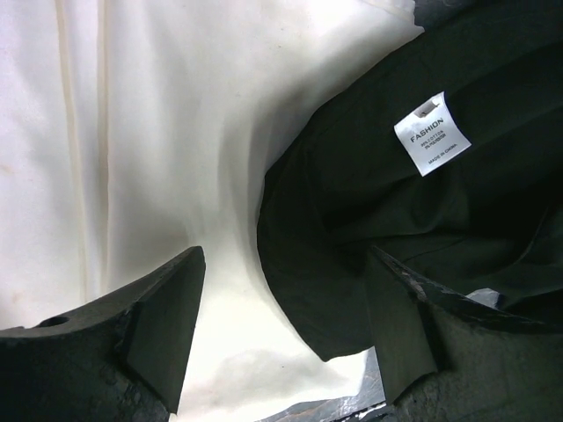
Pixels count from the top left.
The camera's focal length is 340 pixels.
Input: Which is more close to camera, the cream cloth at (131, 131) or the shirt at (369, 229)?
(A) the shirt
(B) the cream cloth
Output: (B)
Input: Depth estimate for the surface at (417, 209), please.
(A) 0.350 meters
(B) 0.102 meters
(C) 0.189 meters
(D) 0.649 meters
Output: (C)
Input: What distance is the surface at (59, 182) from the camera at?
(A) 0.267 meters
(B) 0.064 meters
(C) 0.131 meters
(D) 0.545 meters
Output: (C)
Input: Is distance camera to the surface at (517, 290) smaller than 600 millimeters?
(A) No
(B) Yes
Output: (B)
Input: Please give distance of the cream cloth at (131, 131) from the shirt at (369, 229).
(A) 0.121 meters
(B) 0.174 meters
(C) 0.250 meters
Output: (A)
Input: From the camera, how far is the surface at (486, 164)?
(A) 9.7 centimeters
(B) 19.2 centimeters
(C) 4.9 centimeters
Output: (B)
